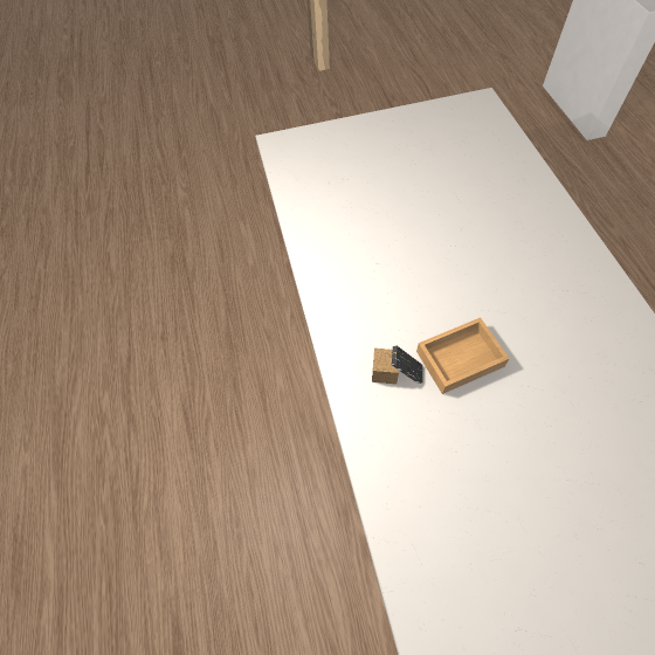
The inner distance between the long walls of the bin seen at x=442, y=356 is 0.09 meters.
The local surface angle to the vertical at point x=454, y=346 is 89°.
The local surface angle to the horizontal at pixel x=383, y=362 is 0°.
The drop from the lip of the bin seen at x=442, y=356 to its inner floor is 0.03 meters.
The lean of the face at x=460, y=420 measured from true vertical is 90°.
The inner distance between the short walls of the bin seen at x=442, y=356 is 0.13 meters.
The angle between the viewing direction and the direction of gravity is 31°.
